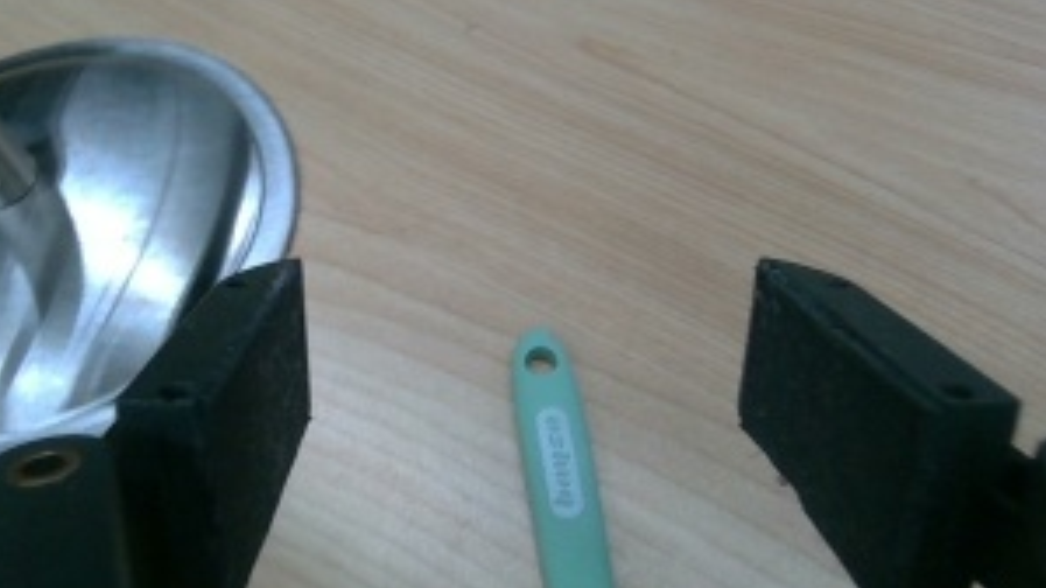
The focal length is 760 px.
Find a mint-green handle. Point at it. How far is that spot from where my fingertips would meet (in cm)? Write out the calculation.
Where the fingertips would meet: at (523, 320), depth ≈ 11.2 cm
Mint-green handle: at (554, 442), depth ≈ 16.8 cm
Forward = object depth - fingertip depth = 16.8 - 11.2 = 5.6 cm
Right of the fingertips ≈ 1.1 cm
Down from the fingertips ≈ 3.1 cm
Straight-line distance = √(forward² + right² + down²) = √(5.6² + 1.1² + 3.1²) = 6.5 cm
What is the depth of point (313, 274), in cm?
20.3
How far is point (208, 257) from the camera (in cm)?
20.5
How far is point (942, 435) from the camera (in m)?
0.068
